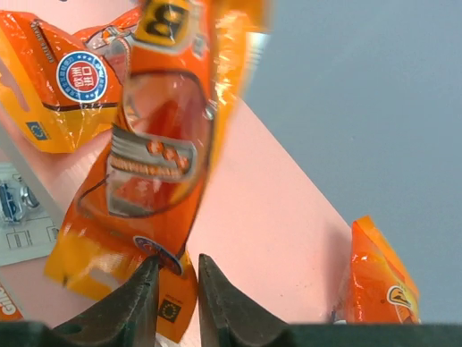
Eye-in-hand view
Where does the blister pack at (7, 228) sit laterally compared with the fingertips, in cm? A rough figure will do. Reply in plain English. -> Measured sideways from the fingers, the position of the blister pack at (7, 228) is 15 centimetres left.
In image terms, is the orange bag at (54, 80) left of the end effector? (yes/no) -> yes
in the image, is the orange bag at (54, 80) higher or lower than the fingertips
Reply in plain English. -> The orange bag at (54, 80) is higher in the image.
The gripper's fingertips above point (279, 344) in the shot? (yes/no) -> Yes.
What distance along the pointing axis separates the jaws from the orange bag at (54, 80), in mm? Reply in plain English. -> In the pointing direction, the distance still to close between the jaws and the orange bag at (54, 80) is 77 millimetres.
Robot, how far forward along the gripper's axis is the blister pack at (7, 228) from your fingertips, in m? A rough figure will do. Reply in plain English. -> In the gripper's forward direction, the gap from the tips to the blister pack at (7, 228) measures 0.11 metres.
